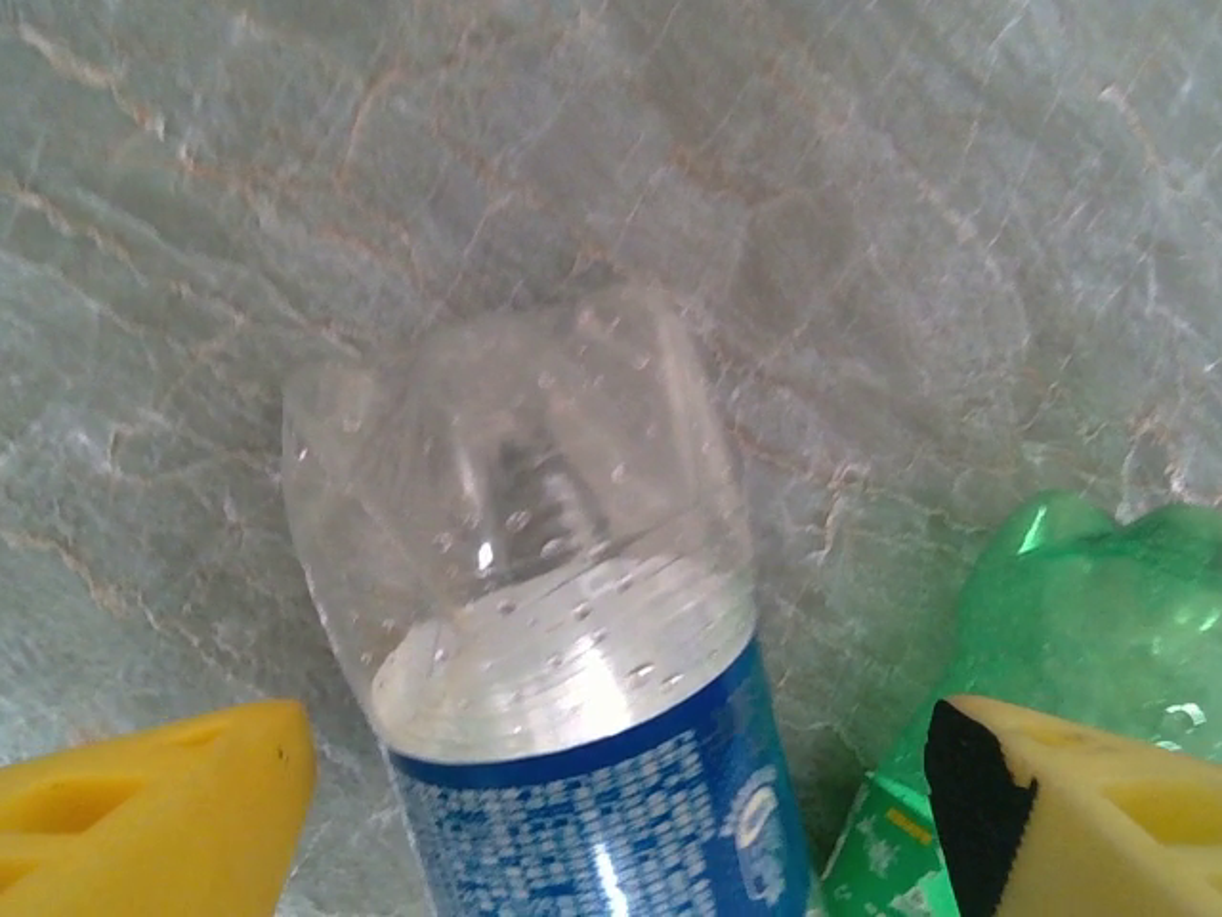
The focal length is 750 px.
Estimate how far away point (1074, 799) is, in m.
0.07
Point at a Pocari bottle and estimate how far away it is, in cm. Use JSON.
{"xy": [554, 763], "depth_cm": 8.1}
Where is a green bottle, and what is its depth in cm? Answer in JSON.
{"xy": [1089, 612], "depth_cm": 12.6}
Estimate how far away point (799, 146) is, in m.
0.15
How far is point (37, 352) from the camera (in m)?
0.11
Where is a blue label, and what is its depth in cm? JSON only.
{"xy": [659, 820], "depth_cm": 8.5}
